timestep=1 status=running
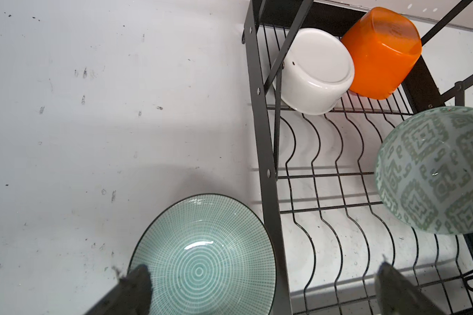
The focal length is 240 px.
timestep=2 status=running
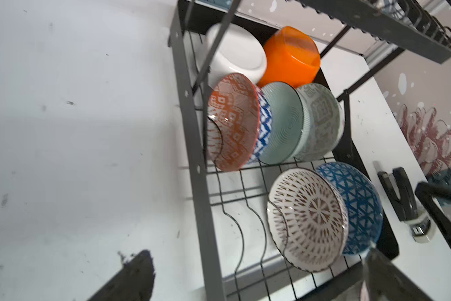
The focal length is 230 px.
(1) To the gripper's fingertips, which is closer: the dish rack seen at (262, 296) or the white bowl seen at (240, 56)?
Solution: the dish rack
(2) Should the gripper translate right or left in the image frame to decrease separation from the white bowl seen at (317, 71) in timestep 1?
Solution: right
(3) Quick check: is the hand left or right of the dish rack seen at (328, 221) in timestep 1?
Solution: left
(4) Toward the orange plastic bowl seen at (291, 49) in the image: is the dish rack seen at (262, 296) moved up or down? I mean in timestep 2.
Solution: up
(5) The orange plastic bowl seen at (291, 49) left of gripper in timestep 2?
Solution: no
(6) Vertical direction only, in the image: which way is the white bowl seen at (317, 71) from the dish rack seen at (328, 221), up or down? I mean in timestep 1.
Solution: up
